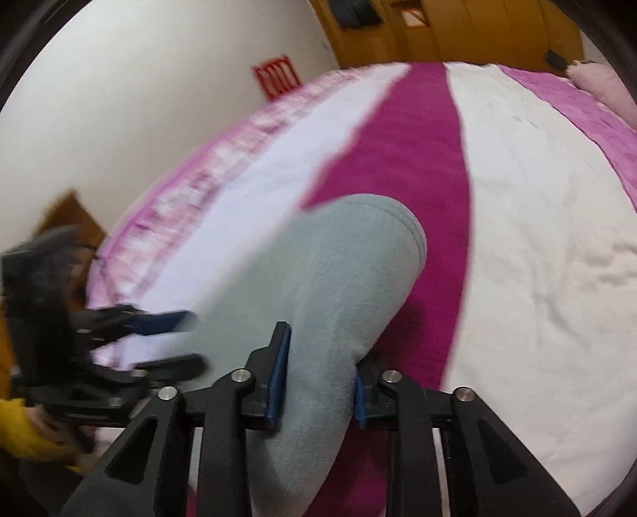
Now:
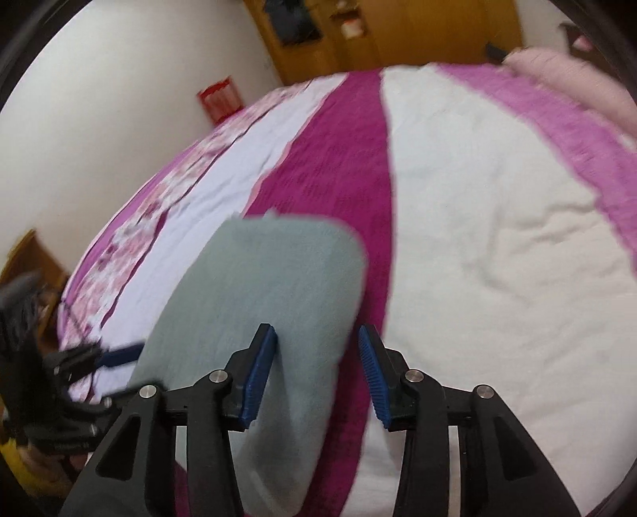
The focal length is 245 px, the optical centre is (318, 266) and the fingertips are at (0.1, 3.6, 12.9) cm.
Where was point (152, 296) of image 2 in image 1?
[195, 270]
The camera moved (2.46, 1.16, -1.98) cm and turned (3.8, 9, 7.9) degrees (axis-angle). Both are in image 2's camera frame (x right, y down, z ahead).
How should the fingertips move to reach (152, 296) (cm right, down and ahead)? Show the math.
In image 1: (195, 270)
Lens distortion: too large to triangulate
Depth ≈ 26.0 cm
Right of the camera ≈ -21.3 cm
Down from the camera ≈ 3.9 cm
From the fingertips = (right, down, depth) − fingertips = (-21.3, 3.9, 26.0) − (0.1, 3.6, 12.9) = (-21.4, 0.3, 13.1) cm
Between the fingers? no
